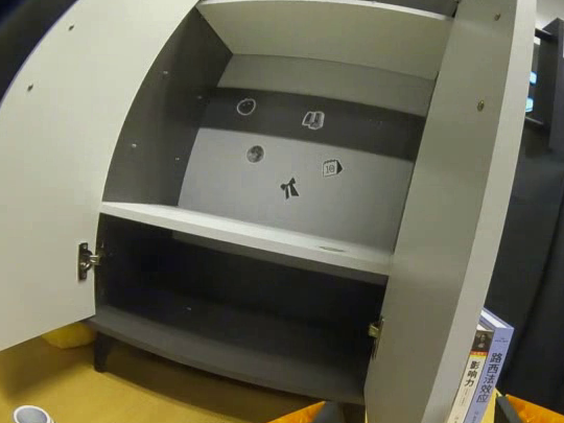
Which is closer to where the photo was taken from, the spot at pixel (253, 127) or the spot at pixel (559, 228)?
spot at pixel (253, 127)
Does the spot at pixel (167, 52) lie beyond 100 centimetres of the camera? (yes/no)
No.
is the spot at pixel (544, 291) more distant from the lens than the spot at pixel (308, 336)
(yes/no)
Yes.
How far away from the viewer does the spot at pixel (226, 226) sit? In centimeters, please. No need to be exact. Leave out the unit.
52
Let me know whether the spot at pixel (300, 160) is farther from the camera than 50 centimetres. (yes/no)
Yes.
